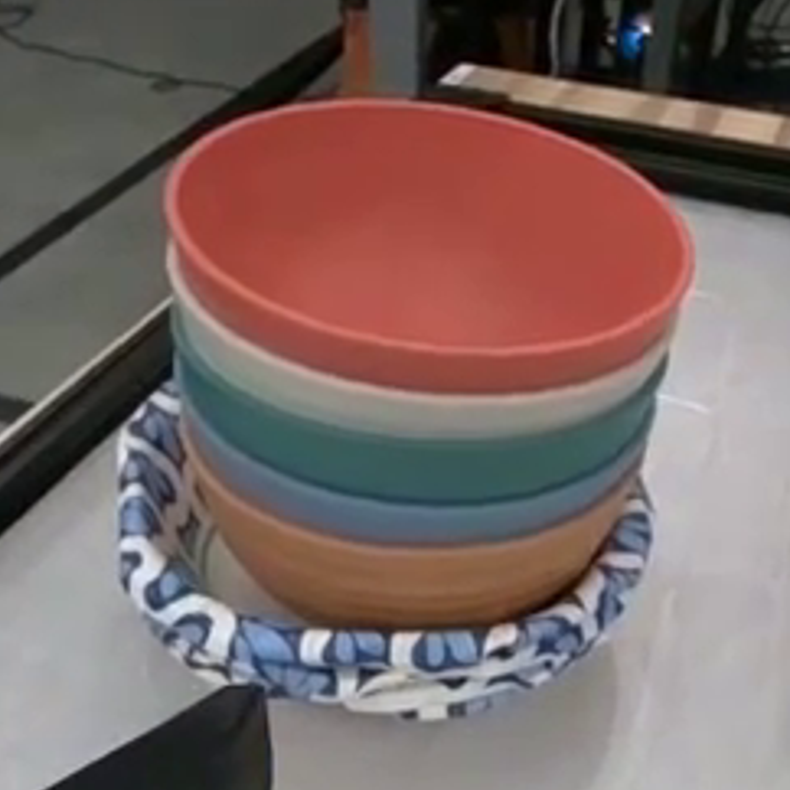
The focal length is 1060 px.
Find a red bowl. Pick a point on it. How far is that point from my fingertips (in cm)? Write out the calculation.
Where the fingertips would meet: at (542, 736), depth ≈ 11.0 cm
Red bowl: at (422, 246), depth ≈ 36.1 cm
Forward = object depth - fingertip depth = 36.1 - 11.0 = 25.1 cm
Right of the fingertips ≈ -1.8 cm
Down from the fingertips ≈ -12.3 cm
Total distance = sqrt(forward^2 + right^2 + down^2) = sqrt(25.1^2 + (-1.8)^2 + (-12.3)^2) = 28.0 cm
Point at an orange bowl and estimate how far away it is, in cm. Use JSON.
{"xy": [350, 585], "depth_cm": 31.7}
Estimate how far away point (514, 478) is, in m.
0.296
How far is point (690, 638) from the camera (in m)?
0.414
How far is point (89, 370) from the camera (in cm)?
49.8
